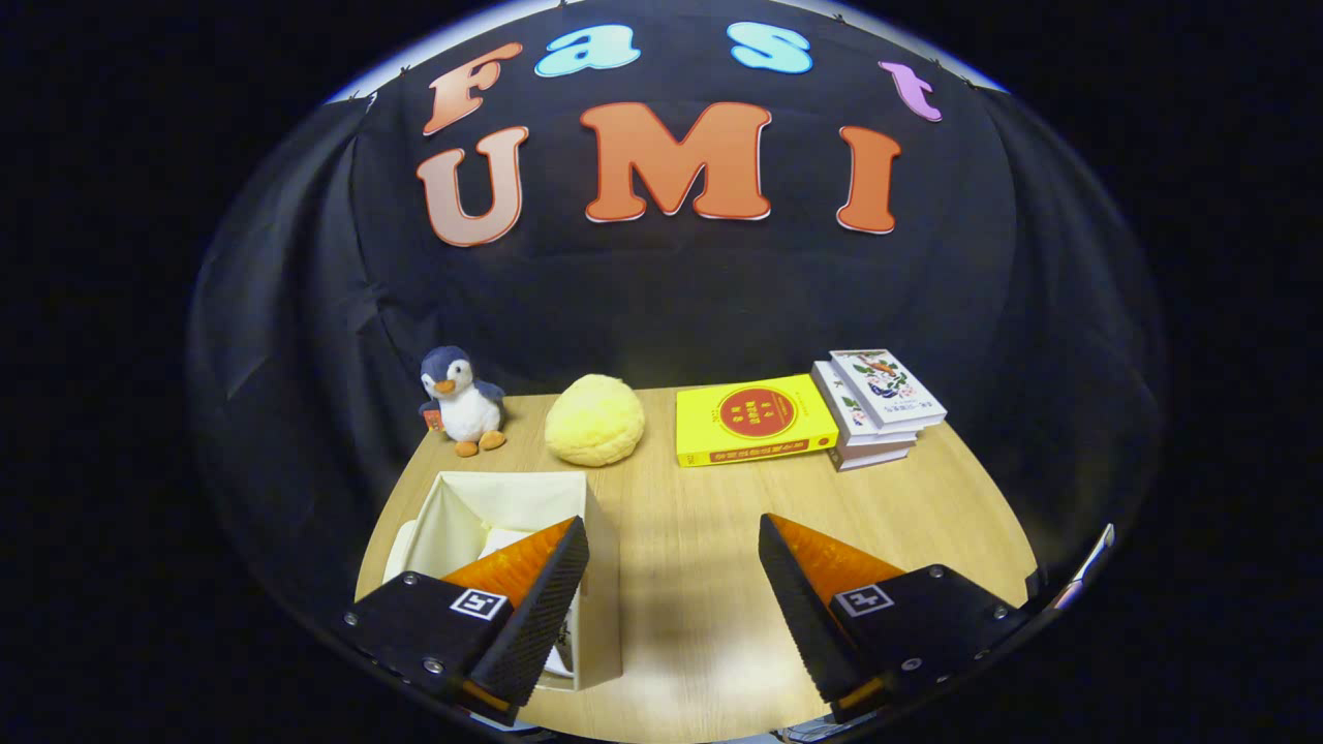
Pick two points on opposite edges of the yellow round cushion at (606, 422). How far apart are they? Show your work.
Actual size ≈ 15.5 cm
Opposite edges: (547, 413), (644, 429)
Apparent size = √((644 - 547)² + (429 - 413)²) = 98 px
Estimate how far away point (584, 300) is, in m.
0.688
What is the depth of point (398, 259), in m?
0.622
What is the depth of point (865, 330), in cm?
70.2
